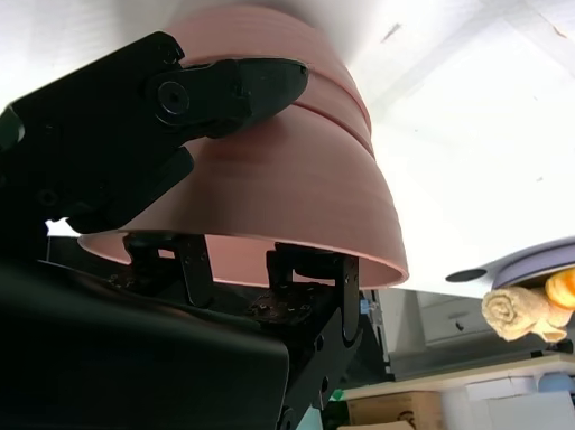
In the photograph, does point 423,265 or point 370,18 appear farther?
point 423,265

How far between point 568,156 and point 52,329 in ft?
1.396

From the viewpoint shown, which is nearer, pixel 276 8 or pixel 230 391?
pixel 230 391

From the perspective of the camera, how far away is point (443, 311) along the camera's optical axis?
1.701 metres

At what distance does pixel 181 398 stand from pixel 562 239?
0.577 m

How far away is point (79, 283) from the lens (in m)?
0.063

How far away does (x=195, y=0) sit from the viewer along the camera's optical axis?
212 mm

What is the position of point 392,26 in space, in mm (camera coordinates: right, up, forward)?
(57, 101, 237)

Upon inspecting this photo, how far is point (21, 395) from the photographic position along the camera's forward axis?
0.178ft

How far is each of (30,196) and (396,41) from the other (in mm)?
225

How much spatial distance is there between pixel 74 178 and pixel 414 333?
1839 mm

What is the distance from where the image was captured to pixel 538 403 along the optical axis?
1.624 metres

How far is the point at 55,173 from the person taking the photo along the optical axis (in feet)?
0.247

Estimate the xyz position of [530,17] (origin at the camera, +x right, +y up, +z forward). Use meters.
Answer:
(0.133, 0.108, 0.238)

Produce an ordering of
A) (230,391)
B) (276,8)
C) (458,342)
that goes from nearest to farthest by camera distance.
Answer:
(230,391)
(276,8)
(458,342)

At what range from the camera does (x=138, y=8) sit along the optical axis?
213 millimetres

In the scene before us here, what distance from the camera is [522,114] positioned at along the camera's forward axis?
321mm

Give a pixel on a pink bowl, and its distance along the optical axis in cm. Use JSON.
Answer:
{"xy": [275, 180], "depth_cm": 12.2}
